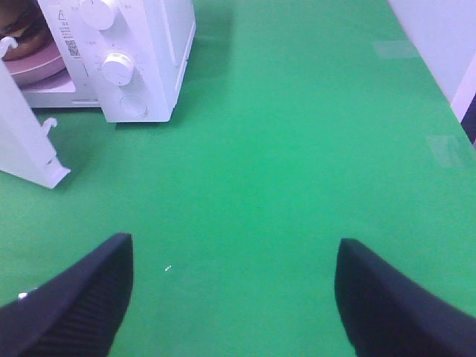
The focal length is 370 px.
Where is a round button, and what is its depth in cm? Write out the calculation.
Position in the image: (117, 66)
Edge pixels: (111, 82), (125, 55)
Span in the image = sqrt((125 - 111)^2 + (82 - 55)^2) = 30 px
Physical span: about 3.9 cm
Distance from the camera = focal length * physical span / span in the image = 370 * 3.9 / 30 = 48.1 cm
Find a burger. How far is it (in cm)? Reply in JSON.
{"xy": [22, 20], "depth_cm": 52.1}
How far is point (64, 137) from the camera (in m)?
0.541
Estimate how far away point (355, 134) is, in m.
0.510
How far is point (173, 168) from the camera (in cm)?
48.7
